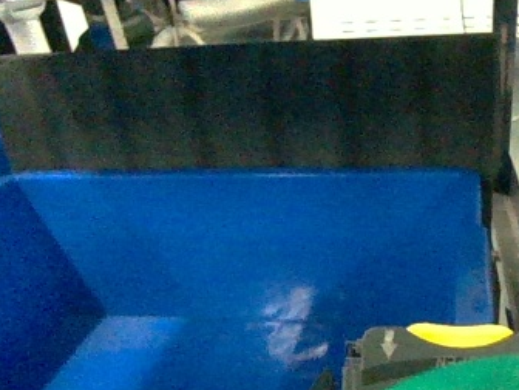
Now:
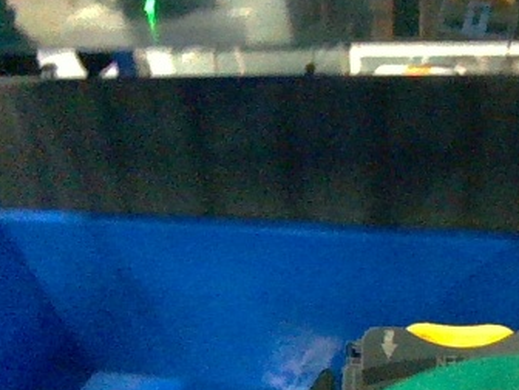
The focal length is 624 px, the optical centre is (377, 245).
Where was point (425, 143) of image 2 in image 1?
[386, 95]
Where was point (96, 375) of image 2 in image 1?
[107, 319]
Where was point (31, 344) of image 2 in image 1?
[46, 293]
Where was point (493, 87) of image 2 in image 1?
[442, 44]
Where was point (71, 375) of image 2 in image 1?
[82, 321]
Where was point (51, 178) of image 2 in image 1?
[61, 142]
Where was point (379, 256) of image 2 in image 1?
[351, 194]
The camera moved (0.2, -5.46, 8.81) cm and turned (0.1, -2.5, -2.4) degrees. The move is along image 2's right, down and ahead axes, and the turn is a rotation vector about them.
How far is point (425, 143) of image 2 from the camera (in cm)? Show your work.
Match in image 1: (386, 95)
Lens distortion: small
Without the rotation = (386, 95) rotated by (-0.1, 2.5, 2.4) degrees = (420, 97)
Disparity in y = 97 - 143 = -46 px
Pixels from centre = 97 - 245 = -148 px
Depth = (focal length * move down - pixels from centre * move ahead) / disparity = (624 * (-5.46) - (-148) * 8.81) / (-46) = (-3407.04 - (-1303.88)) / (-46) = -2103.16 / (-46) = 45.7 cm
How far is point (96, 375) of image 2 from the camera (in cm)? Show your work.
Match in image 1: (107, 319)
Lens distortion: small
Without the rotation = (107, 319) rotated by (-0.1, 2.5, 2.4) degrees = (136, 308)
Disparity in y = 308 - 375 = -67 px
Pixels from centre = 308 - 245 = 63 px
Depth = (focal length * move down - pixels from centre * move ahead) / disparity = (624 * (-5.46) - 63 * 8.81) / (-67) = (-3407.04 - 555.03) / (-67) = -3962.07 / (-67) = 59.1 cm
